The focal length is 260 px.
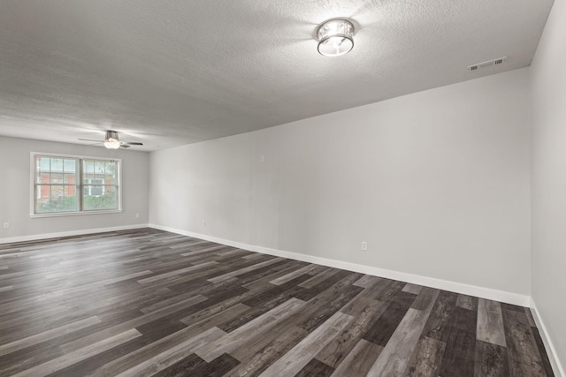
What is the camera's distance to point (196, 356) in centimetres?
196

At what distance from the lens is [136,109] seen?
3986 mm

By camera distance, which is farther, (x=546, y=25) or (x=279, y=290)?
(x=279, y=290)

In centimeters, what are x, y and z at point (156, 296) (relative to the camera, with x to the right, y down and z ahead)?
(-148, 127, 307)

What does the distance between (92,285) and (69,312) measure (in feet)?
2.59

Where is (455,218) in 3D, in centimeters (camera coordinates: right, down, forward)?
(206, 36, 311)

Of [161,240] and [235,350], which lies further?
[161,240]

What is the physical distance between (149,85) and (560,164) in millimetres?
3785

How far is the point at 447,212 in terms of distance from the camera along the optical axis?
316 centimetres

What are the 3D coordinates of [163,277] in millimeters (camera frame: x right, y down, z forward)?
(-1701, 1268, 3705)

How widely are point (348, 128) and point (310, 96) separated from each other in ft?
2.93

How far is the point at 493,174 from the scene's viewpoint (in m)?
2.89

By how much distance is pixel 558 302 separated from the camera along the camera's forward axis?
5.73ft

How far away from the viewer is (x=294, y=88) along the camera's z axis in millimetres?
3207

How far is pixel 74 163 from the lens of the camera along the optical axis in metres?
6.96

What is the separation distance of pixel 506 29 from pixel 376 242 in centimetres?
266

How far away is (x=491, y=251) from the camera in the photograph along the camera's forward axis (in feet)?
9.52

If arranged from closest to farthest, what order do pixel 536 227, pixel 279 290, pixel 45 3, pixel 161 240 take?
pixel 45 3
pixel 536 227
pixel 279 290
pixel 161 240

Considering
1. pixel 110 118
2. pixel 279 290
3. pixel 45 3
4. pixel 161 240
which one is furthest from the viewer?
pixel 161 240

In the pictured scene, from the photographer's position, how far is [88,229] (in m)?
7.18

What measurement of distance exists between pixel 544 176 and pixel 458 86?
1.45 metres

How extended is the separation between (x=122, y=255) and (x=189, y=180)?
2553 millimetres

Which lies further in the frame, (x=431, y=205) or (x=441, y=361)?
(x=431, y=205)
